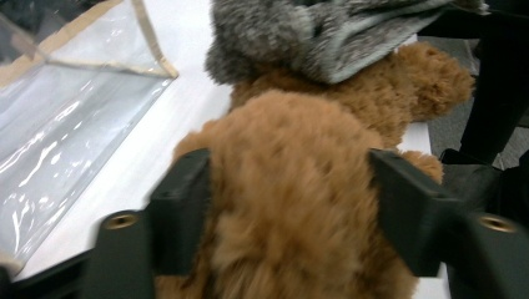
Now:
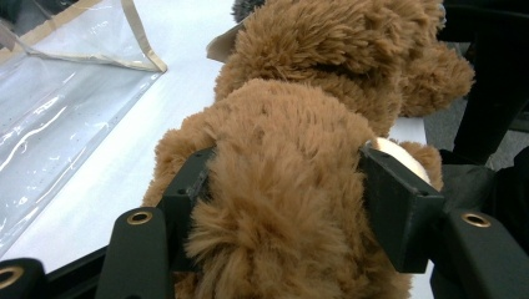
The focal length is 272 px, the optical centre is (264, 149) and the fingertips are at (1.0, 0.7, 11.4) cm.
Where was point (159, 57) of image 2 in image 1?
[170, 64]
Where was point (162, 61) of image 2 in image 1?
[174, 68]
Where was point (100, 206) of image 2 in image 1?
[120, 207]
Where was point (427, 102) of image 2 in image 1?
[429, 111]
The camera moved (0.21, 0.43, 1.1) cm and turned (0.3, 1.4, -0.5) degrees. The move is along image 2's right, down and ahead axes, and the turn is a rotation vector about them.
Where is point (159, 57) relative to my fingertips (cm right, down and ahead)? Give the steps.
Same point in image 1: (170, 64)
Lens distortion: small
With the camera's turn undone = (170, 64) rotated by (-0.3, -1.4, 0.5) degrees = (163, 64)
Parallax in y = 64 - 57 = 7 px, too small to triangulate
Depth by eye: about 31.5 cm
Right of the camera = (x - centre x) * depth / focal length = (159 - 264) * 31.5 / 272 = -12.2 cm
Down from the camera = (y - centre y) * depth / focal length = (57 - 149) * 31.5 / 272 = -10.7 cm
Offset = (right, down, depth) - fingertips = (-12.2, -10.7, 31.5) - (1.0, 0.7, 11.4) = (-13.2, -11.4, 20.1) cm
Is that point where the fingertips would close? no
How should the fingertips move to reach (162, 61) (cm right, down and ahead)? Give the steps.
Same point in image 1: (174, 68)
Lens distortion: small
With the camera's turn undone = (174, 68) rotated by (-0.3, -1.4, 0.5) degrees = (167, 68)
Parallax in y = 68 - 61 = 7 px, too small to triangulate
Depth by eye: about 31.8 cm
Right of the camera = (x - centre x) * depth / focal length = (162 - 264) * 31.8 / 272 = -11.9 cm
Down from the camera = (y - centre y) * depth / focal length = (61 - 149) * 31.8 / 272 = -10.3 cm
Offset = (right, down, depth) - fingertips = (-11.9, -10.3, 31.8) - (1.0, 0.7, 11.4) = (-12.9, -11.0, 20.4) cm
Is that point where the fingertips would close? no
